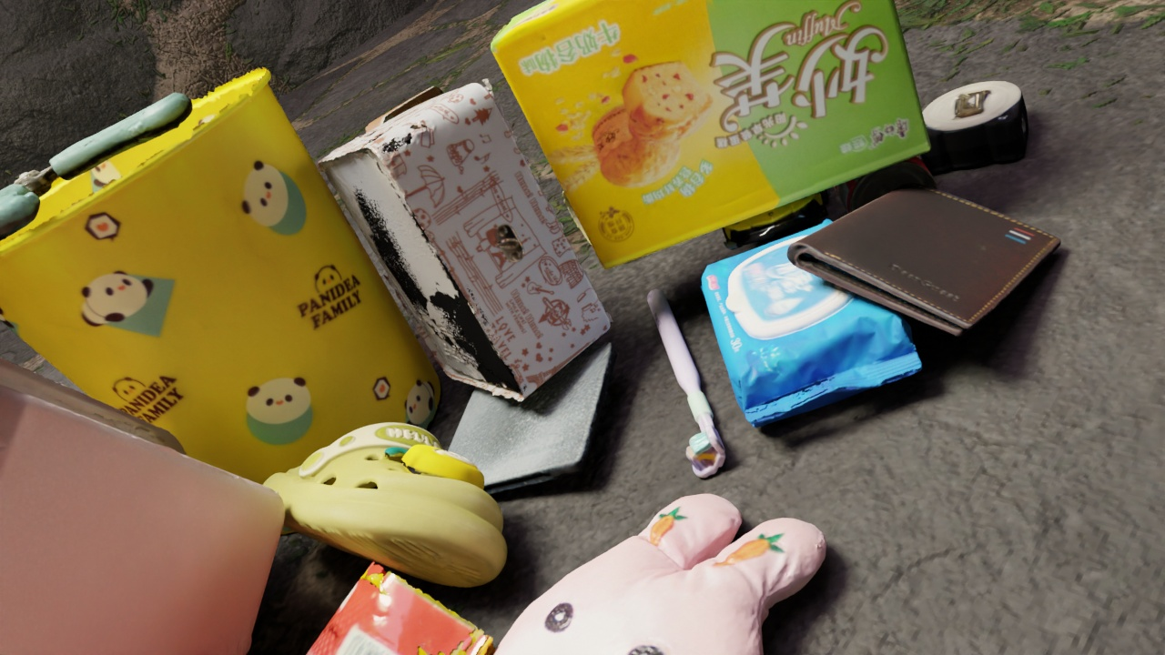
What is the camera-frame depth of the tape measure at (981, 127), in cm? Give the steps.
Edge pixels: (926, 127), (1029, 127)
Actual size parallel to the image plane ≈ 6.9 cm
Size in the image = 1029 − 926 = 103 px
Focal length ≈ 840 px
Depth = focal length × actual size / size in the image = 840 × 6.9 / 103 = 56.3 cm
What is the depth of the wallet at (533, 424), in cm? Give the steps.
Edge pixels: (448, 449), (601, 393)
Actual size parallel to the image plane ≈ 10.2 cm
Size in the image = √((601 − 448)² + (449 − 393)²) = 163 px
Depth = focal length × actual size / size in the image = 840 × 10.2 / 163 = 52.6 cm
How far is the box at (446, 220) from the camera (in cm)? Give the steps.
Edge pixels: (391, 116), (541, 386)
Actual size parallel to the image plane ≈ 21.6 cm
Size in the image = √((541 − 391)² + (386 − 116)²) = 309 px
Depth = focal length × actual size / size in the image = 840 × 21.6 / 309 = 58.7 cm
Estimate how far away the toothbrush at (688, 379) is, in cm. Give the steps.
Edge pixels: (661, 291), (707, 478)
Actual size parallel to the image plane ≈ 11.8 cm
Size in the image = √((707 − 661)² + (478 − 291)²) = 193 px
Depth = focal length × actual size / size in the image = 840 × 11.8 / 193 = 51.4 cm
